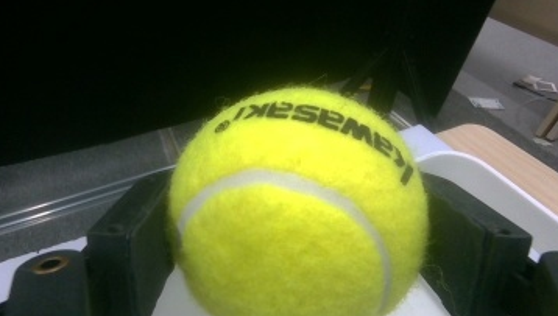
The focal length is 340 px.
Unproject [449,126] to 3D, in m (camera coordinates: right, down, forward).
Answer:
(0.771, -0.140, 1.575)

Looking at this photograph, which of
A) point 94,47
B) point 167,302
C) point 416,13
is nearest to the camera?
point 167,302

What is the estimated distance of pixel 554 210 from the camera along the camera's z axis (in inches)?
12.88

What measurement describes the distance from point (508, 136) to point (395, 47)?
693mm

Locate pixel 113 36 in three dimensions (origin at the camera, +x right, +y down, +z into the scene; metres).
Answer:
(-0.464, -0.340, 0.930)

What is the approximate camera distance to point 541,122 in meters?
1.614

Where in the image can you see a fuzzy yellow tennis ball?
(298, 215)

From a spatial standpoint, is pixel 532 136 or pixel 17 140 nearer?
pixel 17 140

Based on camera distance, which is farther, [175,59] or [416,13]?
[416,13]

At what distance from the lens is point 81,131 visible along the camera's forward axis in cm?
110.1

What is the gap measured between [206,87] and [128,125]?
301 millimetres

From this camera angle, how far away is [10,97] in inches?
36.39

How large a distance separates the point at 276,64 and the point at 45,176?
3.011 feet

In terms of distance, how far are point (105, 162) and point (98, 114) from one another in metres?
0.222

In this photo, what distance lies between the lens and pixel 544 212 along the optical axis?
0.560 ft

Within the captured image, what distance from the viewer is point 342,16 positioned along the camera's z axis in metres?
1.184

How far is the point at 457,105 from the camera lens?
1706 mm

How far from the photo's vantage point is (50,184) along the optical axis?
1.137 m
